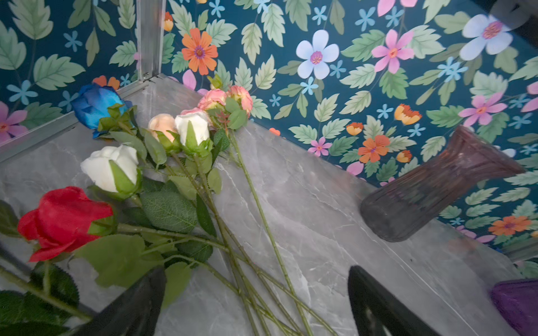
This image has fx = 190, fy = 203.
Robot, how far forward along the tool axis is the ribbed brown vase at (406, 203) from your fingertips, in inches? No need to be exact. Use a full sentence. The approach depth from the fingertips to the ribbed brown vase at (406, 203) is about 9 inches.
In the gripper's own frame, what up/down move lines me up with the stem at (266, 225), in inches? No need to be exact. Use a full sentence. The up/down move of the end effector in its own frame that lines it up with the stem at (266, 225) is 4 inches down.
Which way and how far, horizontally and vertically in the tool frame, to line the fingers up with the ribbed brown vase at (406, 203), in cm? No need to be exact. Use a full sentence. The in-plane displacement from the gripper axis to the ribbed brown vase at (406, 203) amounts to 27 centimeters to the right and 12 centimeters down.
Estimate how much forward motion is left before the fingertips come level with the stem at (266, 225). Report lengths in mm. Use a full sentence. Counting only the direction the gripper points, the stem at (266, 225) is ahead of the jaw tips by 151 millimeters.
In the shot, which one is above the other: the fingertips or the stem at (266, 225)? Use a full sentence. The stem at (266, 225) appears above the fingertips in the shot.
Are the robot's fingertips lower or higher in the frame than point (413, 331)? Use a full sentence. In the frame, the robot's fingertips appear higher than point (413, 331).
